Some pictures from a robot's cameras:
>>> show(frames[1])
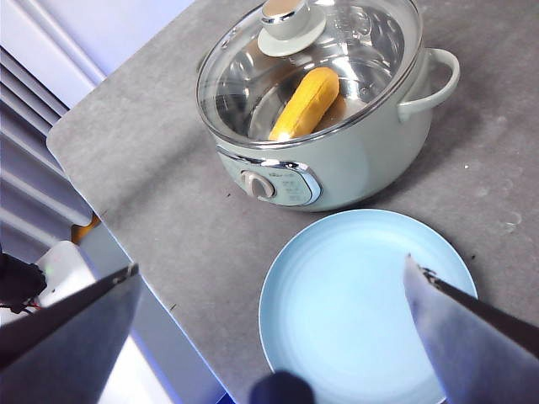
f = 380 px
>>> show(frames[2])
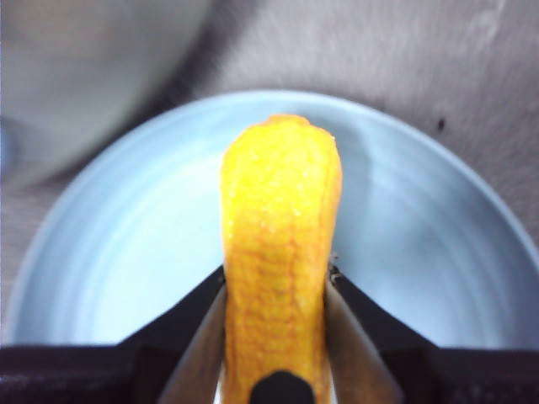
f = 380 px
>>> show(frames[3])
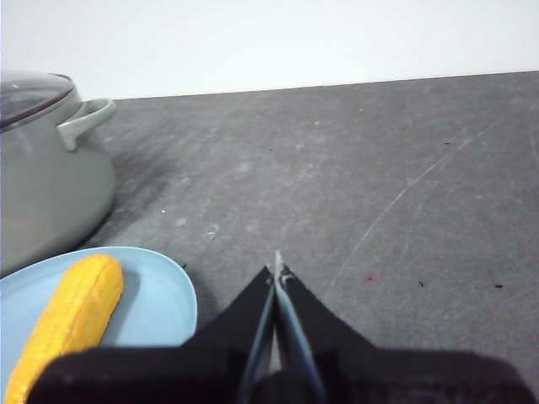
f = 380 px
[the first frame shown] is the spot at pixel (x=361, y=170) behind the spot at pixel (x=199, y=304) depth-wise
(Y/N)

N

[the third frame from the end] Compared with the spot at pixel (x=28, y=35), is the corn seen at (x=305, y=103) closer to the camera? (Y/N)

Y

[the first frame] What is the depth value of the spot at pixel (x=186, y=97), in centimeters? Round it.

The spot at pixel (x=186, y=97) sits about 66 cm away.

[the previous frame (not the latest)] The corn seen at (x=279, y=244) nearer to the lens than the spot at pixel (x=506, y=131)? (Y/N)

Y

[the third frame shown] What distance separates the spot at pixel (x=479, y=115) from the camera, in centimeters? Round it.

I'd say 53 cm.

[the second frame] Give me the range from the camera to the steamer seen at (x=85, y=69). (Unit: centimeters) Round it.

Roughly 12 cm from the viewpoint.

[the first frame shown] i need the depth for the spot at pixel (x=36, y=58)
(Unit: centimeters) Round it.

Looks like 126 cm.

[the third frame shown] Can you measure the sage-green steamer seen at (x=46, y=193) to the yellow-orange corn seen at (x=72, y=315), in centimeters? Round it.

I get 13 cm.

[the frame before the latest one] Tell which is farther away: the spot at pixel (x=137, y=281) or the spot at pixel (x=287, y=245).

The spot at pixel (x=137, y=281).

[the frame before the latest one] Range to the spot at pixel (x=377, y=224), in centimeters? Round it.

It's about 15 cm away.

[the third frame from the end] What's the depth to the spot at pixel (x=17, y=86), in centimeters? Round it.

The camera is 131 cm from the spot at pixel (x=17, y=86).

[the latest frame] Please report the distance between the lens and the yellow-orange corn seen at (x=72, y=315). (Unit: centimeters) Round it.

I'd estimate 25 cm.

